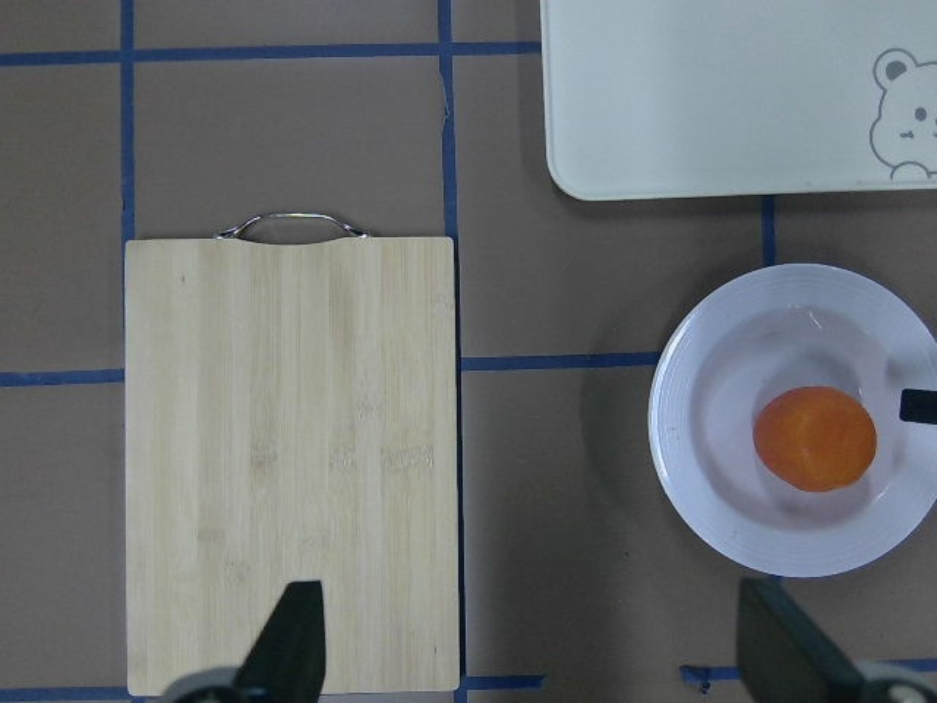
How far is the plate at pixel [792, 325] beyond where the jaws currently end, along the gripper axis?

35 cm

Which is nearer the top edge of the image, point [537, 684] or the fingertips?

the fingertips

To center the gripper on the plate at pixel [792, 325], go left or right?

right

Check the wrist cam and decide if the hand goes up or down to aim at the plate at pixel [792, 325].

up

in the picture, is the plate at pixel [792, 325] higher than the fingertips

yes

